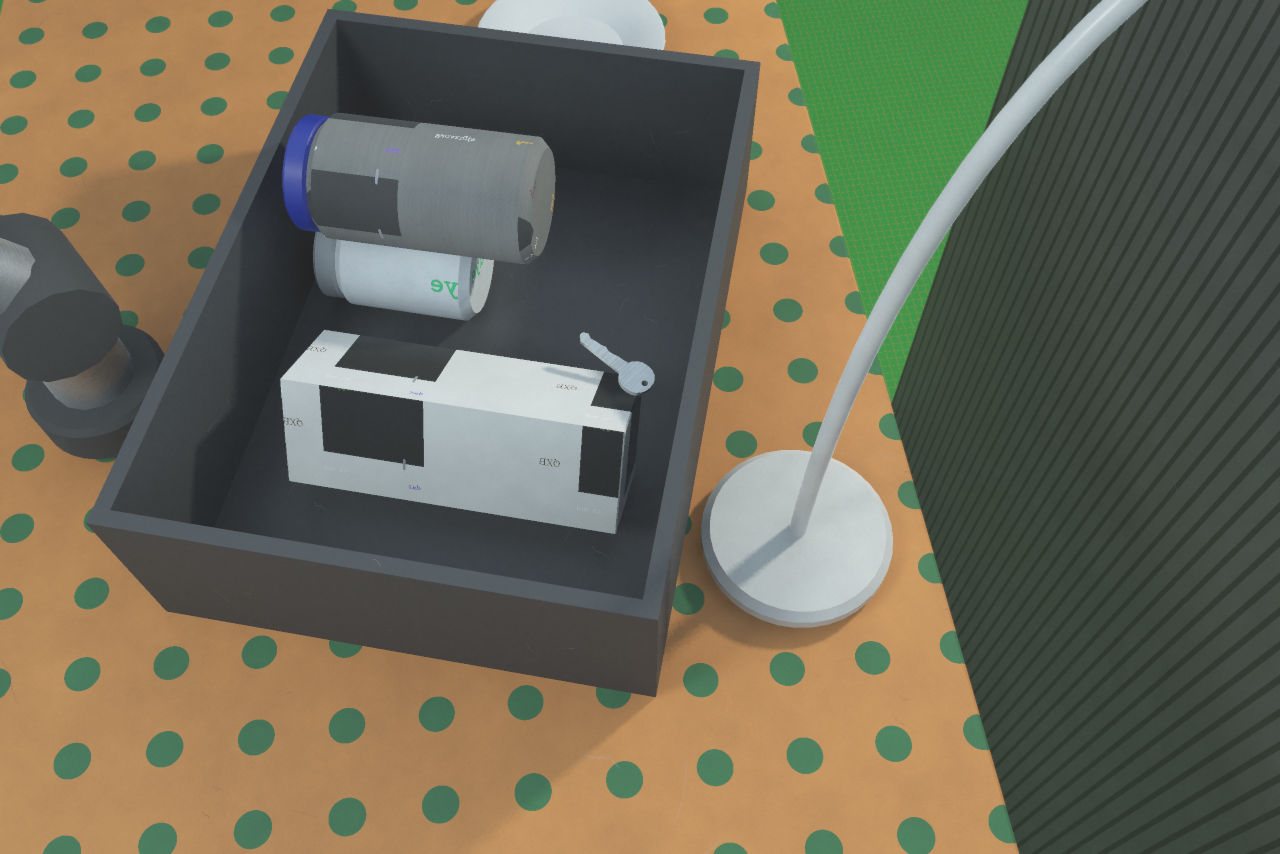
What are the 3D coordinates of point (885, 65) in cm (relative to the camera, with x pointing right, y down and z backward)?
(47.7, -70.2, -228.4)

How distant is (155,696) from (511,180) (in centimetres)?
36.4

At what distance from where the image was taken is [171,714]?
0.677 metres

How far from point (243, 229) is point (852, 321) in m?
0.406

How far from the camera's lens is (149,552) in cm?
62.7

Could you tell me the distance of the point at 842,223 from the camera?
2079 millimetres

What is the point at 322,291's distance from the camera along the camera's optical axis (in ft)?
2.604

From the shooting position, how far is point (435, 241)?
2.331 feet

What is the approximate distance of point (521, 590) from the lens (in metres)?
0.587

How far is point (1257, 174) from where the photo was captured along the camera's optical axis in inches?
33.65

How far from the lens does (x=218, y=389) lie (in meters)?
0.712

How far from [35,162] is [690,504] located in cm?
57.5

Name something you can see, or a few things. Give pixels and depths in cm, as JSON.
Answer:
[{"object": "box", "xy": [461, 430], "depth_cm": 67.8}]

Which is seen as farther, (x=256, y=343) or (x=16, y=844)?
(x=256, y=343)

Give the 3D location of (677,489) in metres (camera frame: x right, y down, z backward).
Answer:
(0.020, 0.033, -0.616)

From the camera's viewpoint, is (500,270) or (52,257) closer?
(52,257)

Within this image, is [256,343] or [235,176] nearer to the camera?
[256,343]

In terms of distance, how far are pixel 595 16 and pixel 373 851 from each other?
671mm
